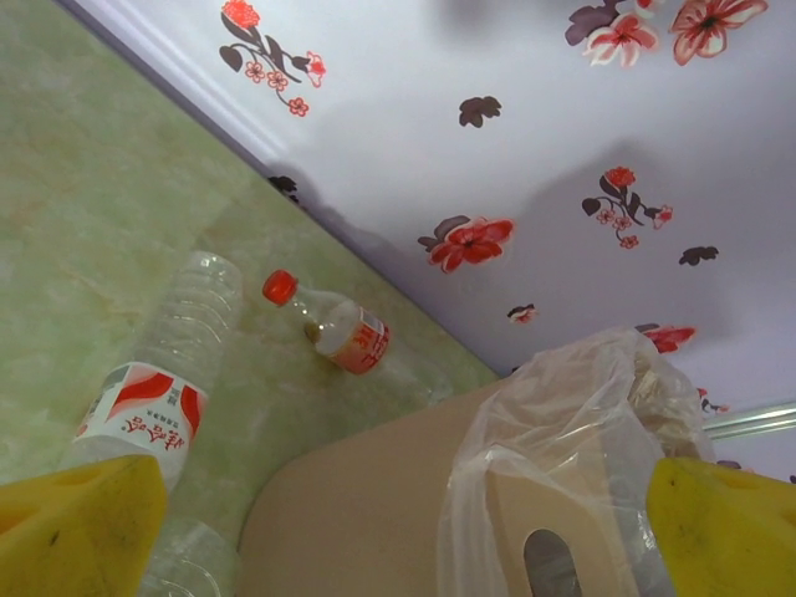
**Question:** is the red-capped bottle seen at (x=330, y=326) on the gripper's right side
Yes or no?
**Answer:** No.

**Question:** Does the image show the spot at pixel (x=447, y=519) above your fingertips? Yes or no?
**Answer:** No.

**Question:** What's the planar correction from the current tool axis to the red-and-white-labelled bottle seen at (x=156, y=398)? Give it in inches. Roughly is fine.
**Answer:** Left: 6 in, down: 5 in.

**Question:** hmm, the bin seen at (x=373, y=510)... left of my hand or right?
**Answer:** Left.

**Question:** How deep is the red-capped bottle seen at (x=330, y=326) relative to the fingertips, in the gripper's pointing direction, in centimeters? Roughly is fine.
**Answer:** 34 cm.

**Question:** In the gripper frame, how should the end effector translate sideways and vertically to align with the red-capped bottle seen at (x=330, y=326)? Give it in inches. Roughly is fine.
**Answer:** Left: 3 in, down: 7 in.

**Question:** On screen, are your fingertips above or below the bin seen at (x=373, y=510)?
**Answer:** Above.

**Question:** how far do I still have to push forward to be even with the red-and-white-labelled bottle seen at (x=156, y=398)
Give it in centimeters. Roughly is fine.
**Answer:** 16 cm.

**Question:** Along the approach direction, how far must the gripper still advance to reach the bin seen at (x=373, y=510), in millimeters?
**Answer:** 120 mm.

